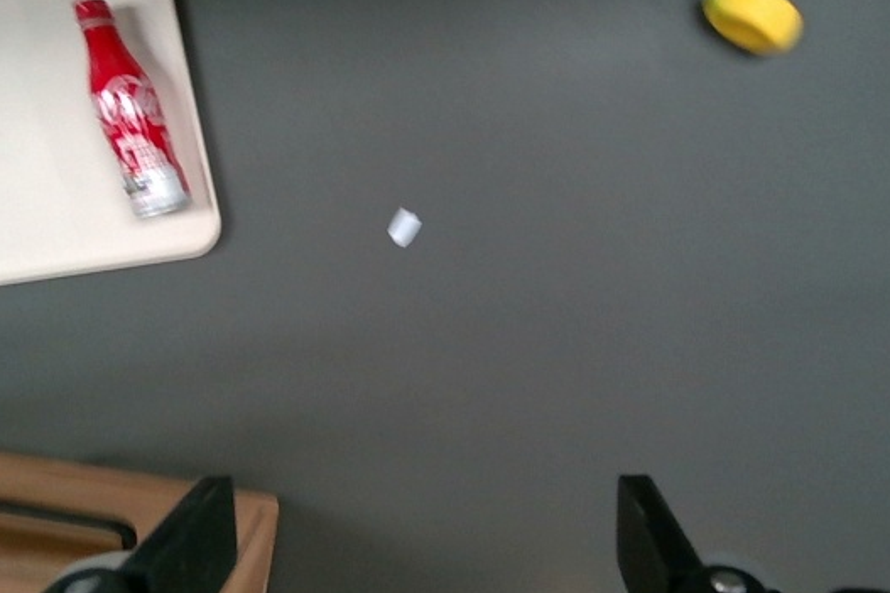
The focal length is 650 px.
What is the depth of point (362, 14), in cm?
59.9
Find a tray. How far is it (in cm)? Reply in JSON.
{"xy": [19, 200], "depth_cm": 61.3}
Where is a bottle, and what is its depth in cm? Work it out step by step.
Location: (124, 95)
Edge pixels: (99, 115), (156, 94)
Size in the image = √((156 - 99)² + (115 - 94)²) = 61 px
Real size ≈ 5.1 cm
Depth = focal length · real size / size in the image = 650 · 5.1 / 61 = 54.3 cm
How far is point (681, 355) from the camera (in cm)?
67.8
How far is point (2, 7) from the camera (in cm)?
58.2
